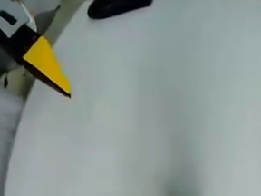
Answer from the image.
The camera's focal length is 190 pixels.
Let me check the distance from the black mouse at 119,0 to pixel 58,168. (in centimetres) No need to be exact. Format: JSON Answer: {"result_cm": 27}
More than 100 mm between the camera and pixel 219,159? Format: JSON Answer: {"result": true}
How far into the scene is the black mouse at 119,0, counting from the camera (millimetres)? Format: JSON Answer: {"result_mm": 298}
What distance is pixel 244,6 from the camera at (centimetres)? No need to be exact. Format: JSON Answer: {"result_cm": 27}
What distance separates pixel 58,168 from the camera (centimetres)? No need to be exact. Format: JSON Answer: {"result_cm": 18}
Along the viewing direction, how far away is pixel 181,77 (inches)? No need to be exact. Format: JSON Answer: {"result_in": 8}
